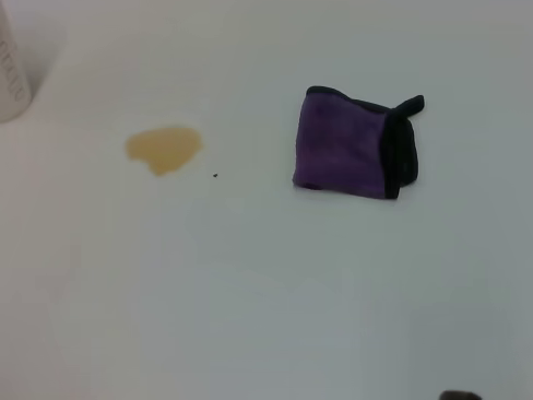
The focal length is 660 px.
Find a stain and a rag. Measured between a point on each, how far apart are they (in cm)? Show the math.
Stain: pixel (165, 148), depth ≈ 61.5 cm
Rag: pixel (346, 143), depth ≈ 60.7 cm
Gap in the image plane ≈ 16.7 cm
Depth gap = 61.5 - 60.7 = 0.8 cm
Total distance = √(gap in the image plane² + depth gap²) = √(16.7² + 0.8²) = 16.7 cm
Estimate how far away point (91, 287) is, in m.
0.535
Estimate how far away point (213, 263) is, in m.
0.550
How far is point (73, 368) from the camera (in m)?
0.499
